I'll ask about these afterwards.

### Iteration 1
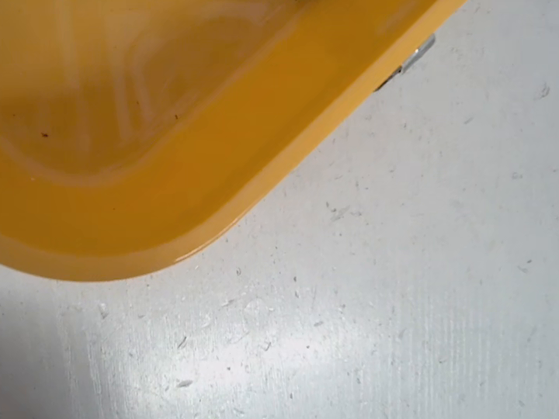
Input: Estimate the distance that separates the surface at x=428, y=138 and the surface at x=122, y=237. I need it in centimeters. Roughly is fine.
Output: From the surface at x=428, y=138 to the surface at x=122, y=237 it is 15 cm.

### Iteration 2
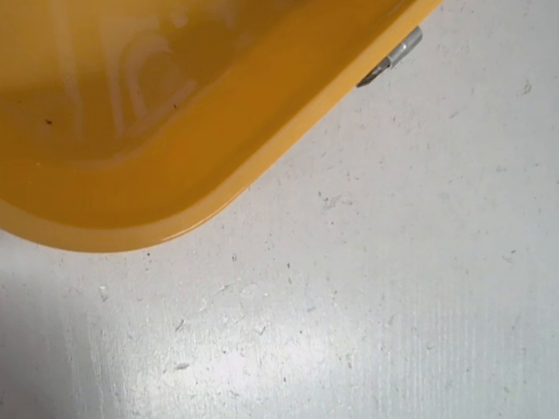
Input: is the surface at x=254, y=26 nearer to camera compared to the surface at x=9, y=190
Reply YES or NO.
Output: NO
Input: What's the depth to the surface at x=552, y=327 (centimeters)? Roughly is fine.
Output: The distance between the lens and the surface at x=552, y=327 is 30 cm.
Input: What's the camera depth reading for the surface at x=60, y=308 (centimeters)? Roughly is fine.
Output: Looking through the camera, the surface at x=60, y=308 is about 18 cm away.
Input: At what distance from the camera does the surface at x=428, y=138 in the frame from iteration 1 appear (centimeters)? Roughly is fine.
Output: The surface at x=428, y=138 in the frame from iteration 1 has a depth from the camera of 24 cm.
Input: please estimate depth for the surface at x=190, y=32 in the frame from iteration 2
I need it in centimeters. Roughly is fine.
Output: The surface at x=190, y=32 in the frame from iteration 2 has a depth from the camera of 19 cm.
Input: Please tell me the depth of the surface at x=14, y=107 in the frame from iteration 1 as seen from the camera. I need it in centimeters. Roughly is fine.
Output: The z-distance from the camera to the surface at x=14, y=107 in the frame from iteration 1 is 15 cm.
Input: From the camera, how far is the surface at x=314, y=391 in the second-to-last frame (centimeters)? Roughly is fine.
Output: In camera coordinates, the surface at x=314, y=391 in the second-to-last frame has a depth of 23 cm.
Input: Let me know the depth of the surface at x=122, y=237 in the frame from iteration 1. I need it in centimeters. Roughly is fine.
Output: The estimated depth of the surface at x=122, y=237 in the frame from iteration 1 from the camera is 13 cm.
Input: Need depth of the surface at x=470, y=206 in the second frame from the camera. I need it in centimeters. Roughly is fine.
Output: From where the picture was taken, the surface at x=470, y=206 in the second frame is about 27 cm away.
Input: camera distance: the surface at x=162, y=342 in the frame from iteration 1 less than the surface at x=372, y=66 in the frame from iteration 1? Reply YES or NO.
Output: NO
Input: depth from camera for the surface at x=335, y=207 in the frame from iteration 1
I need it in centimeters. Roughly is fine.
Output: The image puts the surface at x=335, y=207 in the frame from iteration 1 at a depth of 22 cm.
